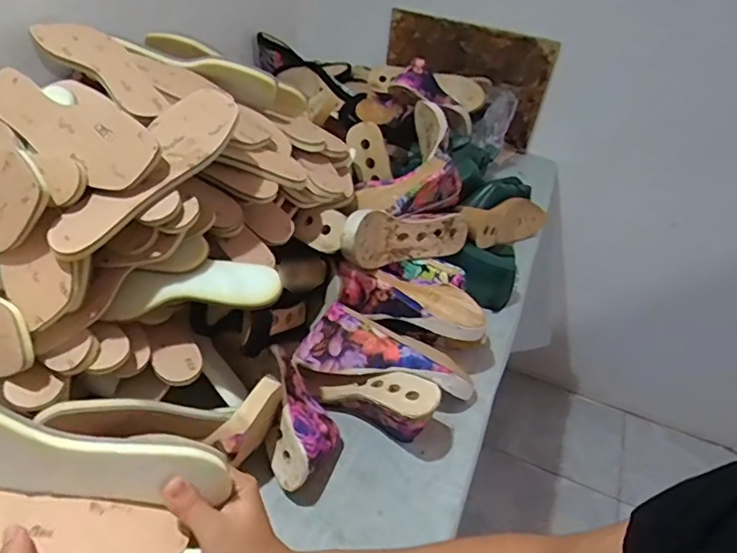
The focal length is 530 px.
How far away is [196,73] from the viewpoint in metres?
0.720

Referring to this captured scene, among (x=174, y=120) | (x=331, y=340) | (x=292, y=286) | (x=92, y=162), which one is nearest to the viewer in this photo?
(x=92, y=162)

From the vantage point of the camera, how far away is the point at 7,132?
57.0cm

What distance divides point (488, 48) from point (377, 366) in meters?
0.836

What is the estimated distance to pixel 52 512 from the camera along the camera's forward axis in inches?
13.89

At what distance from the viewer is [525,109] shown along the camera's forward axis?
1256 millimetres

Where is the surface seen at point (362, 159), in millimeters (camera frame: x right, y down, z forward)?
(-10, -197, 904)

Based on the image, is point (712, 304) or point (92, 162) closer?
point (92, 162)

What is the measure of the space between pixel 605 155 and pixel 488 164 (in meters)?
0.293

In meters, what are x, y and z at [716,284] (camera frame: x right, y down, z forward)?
(0.973, 0.022, 1.503)

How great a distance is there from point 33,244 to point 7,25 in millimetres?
366

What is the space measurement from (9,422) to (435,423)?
1.668 ft

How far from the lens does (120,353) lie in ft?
1.856

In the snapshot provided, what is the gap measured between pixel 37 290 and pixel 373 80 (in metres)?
0.854

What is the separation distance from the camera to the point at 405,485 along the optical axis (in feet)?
2.153

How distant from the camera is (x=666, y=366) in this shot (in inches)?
66.29

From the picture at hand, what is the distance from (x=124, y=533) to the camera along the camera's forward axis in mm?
354

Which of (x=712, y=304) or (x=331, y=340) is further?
(x=712, y=304)

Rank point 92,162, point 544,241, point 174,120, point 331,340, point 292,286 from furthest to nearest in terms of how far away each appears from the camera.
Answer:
point 544,241 → point 292,286 → point 331,340 → point 174,120 → point 92,162

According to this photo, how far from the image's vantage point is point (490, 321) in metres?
0.864

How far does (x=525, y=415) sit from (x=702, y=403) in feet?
1.909

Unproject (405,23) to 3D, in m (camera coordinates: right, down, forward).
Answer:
(0.085, -0.579, 1.236)

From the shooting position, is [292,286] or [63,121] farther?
[292,286]
